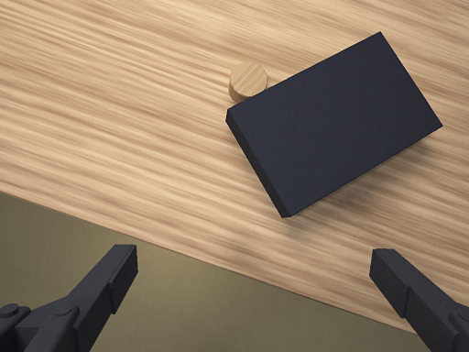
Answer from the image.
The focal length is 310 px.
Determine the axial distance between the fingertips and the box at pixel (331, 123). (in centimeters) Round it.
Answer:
The approach-axis offset between the TCP and the box at pixel (331, 123) is 20 centimeters.
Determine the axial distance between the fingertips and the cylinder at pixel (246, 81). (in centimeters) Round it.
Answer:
The approach-axis offset between the TCP and the cylinder at pixel (246, 81) is 22 centimeters.
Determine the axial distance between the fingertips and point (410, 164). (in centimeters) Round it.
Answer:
The approach-axis offset between the TCP and point (410, 164) is 23 centimeters.
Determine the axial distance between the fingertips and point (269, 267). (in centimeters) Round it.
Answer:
The approach-axis offset between the TCP and point (269, 267) is 17 centimeters.
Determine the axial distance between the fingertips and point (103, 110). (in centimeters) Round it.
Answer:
The approach-axis offset between the TCP and point (103, 110) is 22 centimeters.
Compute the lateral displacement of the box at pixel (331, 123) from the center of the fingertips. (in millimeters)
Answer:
Measured left/right from the fingertips, the box at pixel (331, 123) sits 90 millimeters to the right.
